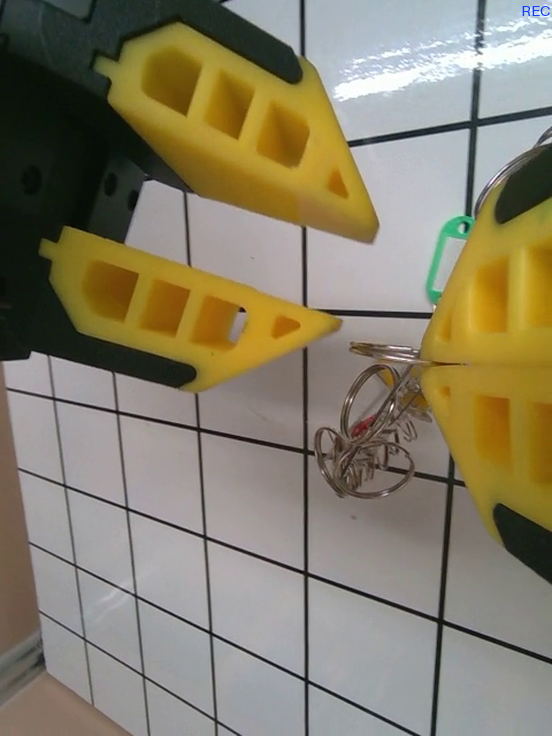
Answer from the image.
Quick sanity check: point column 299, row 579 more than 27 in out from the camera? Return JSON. {"answer": false}
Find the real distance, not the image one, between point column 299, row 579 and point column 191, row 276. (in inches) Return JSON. {"answer_in": 12.5}
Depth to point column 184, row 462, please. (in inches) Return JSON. {"answer_in": 15.5}
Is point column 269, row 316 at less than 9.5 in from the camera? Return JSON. {"answer": true}
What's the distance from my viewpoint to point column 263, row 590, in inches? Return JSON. {"answer_in": 14.7}
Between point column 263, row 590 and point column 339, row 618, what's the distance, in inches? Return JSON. {"answer_in": 2.7}
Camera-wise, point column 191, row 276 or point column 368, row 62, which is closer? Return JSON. {"answer": "point column 191, row 276"}
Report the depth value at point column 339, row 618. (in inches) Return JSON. {"answer_in": 13.3}
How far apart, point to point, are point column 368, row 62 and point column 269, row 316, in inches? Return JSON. {"answer_in": 9.0}
